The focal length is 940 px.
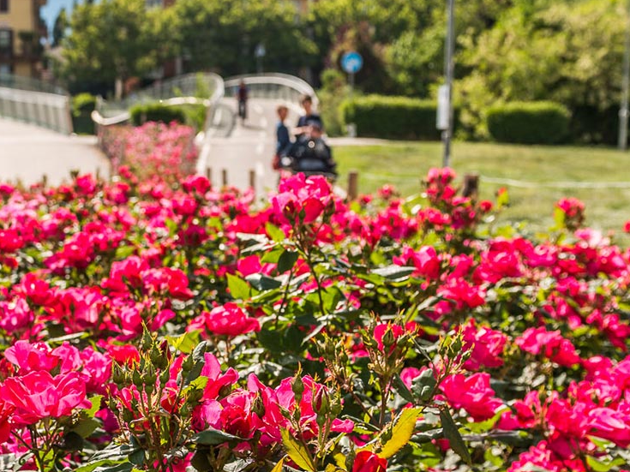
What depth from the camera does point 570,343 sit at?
283 cm

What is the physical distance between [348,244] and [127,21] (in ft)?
181

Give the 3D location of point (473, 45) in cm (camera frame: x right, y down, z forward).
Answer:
(589, -731, 3761)

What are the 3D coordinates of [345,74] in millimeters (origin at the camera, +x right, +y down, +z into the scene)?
(1706, -9602, 57102)

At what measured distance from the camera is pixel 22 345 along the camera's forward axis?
5.00 ft

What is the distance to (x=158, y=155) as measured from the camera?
13.7m

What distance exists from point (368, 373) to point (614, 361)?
3.77ft

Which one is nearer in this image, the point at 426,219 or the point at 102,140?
the point at 426,219

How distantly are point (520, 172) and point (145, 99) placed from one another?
776 inches

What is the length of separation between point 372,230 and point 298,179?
0.67m

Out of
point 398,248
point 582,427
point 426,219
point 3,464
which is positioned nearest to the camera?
point 3,464

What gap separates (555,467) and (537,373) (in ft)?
2.46

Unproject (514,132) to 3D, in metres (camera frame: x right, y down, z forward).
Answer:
(5.88, -3.18, 30.20)

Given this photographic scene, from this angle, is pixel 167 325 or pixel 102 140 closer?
pixel 167 325

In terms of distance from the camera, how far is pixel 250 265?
231 centimetres

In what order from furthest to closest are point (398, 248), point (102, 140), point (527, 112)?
point (527, 112) > point (102, 140) > point (398, 248)

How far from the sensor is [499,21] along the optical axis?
122ft

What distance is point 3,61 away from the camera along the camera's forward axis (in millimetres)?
62466

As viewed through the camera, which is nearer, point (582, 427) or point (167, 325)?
point (582, 427)

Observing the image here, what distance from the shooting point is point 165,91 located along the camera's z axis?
131ft

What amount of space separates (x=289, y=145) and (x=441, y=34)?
111 feet

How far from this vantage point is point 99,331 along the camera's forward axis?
2.24 meters

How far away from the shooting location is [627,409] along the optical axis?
2016 mm
